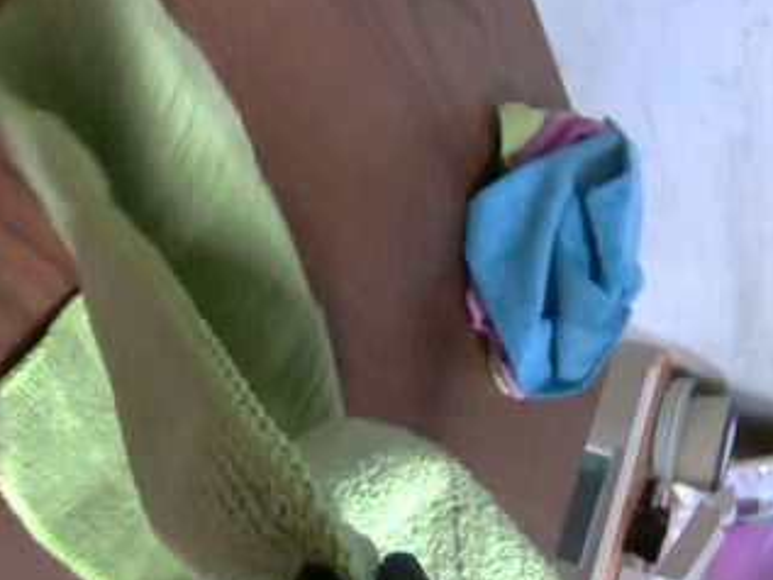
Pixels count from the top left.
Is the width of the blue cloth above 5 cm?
yes
